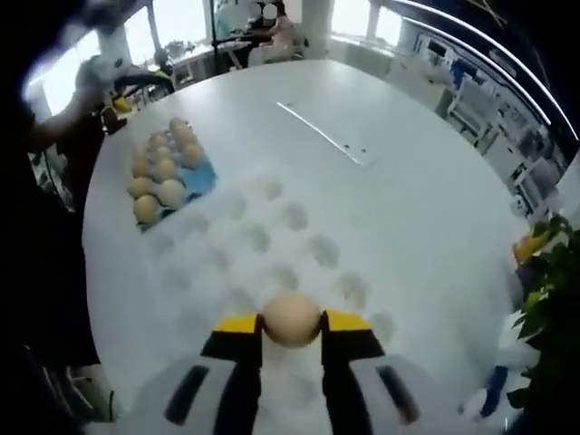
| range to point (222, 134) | 34 cm. |
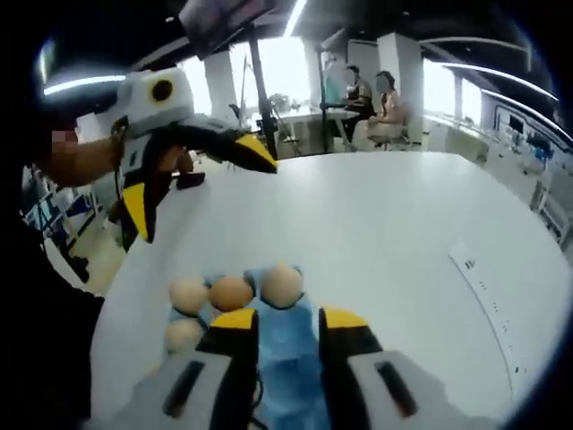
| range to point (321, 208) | 33 cm. |
